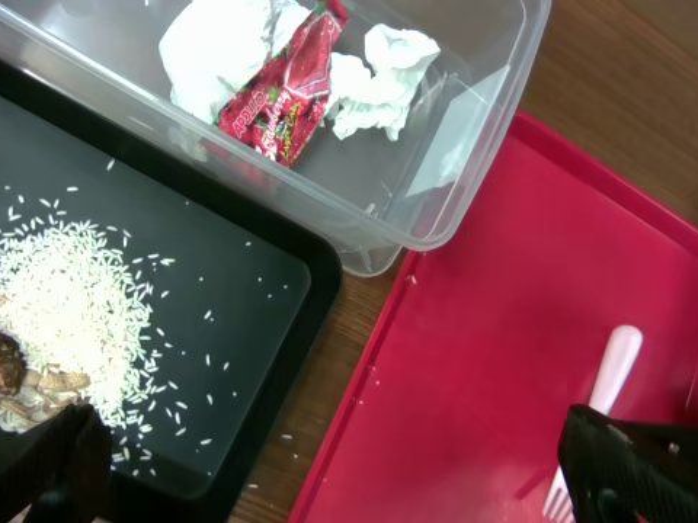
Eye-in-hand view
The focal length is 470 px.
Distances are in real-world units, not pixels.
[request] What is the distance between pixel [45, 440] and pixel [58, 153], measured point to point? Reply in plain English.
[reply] distance from pixel [45, 440] to pixel [58, 153] is roughly 25.7 centimetres
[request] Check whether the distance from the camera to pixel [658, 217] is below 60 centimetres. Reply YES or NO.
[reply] YES.
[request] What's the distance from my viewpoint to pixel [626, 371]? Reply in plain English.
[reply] The distance from the camera to pixel [626, 371] is 37.9 centimetres.
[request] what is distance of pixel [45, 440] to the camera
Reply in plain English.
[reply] Pixel [45, 440] lies at roughly 7.5 centimetres from the camera.
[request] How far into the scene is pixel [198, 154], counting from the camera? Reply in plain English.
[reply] The camera's distance to pixel [198, 154] comes out to 25.3 centimetres.
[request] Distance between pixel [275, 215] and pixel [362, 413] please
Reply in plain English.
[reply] Measured in 3D, the distance from pixel [275, 215] to pixel [362, 413] is 14.5 centimetres.
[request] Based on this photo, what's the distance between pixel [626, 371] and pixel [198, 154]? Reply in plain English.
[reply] Straight-line distance, pixel [626, 371] to pixel [198, 154]: 35.8 centimetres.
